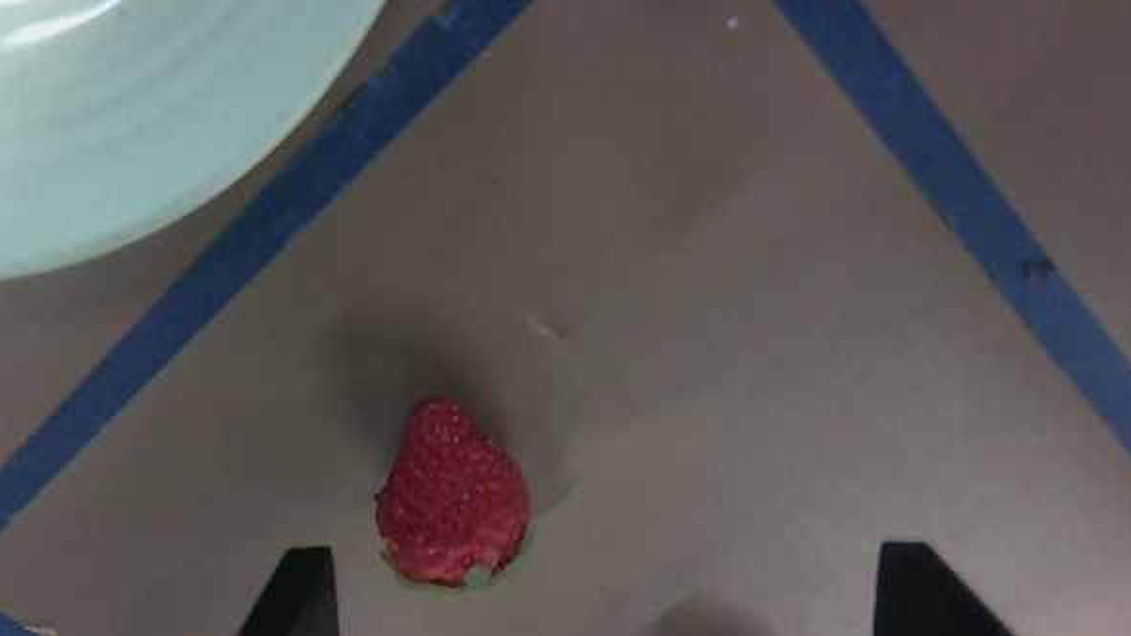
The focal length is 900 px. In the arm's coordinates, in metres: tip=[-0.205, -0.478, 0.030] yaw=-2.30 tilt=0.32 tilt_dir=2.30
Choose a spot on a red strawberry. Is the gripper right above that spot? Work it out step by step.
Red strawberry: at (451, 503)
Where the gripper would land: (601, 451)
Error right in the image: about -0.028 m
Error up in the image: about 0.004 m
Image right, in the arm's axes = (cos(yaw), sin(yaw)) = (cos(-2.30), sin(-2.30)) = (-0.666, -0.746)
Image up, in the arm's axes = (-sin(yaw), cos(yaw)) = (0.746, -0.666)
Move = error right * image right + error up * image up = -0.028 * (-0.666, -0.746) + 0.004 * (0.746, -0.666) = (0.022, 0.018) m
Goal = tip + move = (-0.205, -0.478) + (0.022, 0.018) = (-0.183, -0.460) m
Length of the move = sqrt(0.022^2 + 0.018^2) = 0.028 m
Lined up (within 0.02 m)? 0.028 >= 0.02, so no
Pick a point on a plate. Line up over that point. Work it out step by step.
Plate: at (112, 51)
Where the gripper would land: (601, 451)
Error right in the image: about -0.077 m
Error up in the image: about 0.085 m
Image right, in the arm's axes = (cos(yaw), sin(yaw)) = (cos(-2.30), sin(-2.30)) = (-0.666, -0.746)
Image up, in the arm's axes = (-sin(yaw), cos(yaw)) = (0.746, -0.666)
Move = error right * image right + error up * image up = -0.077 * (-0.666, -0.746) + 0.085 * (0.746, -0.666) = (0.115, 0.001) m
Goal = tip + move = (-0.205, -0.478) + (0.115, 0.001) = (-0.090, -0.477) m
Length of the move = sqrt(0.115^2 + 0.001^2) = 0.115 m
Lined up already (within 0.02 m)? 0.115 >= 0.02, so no
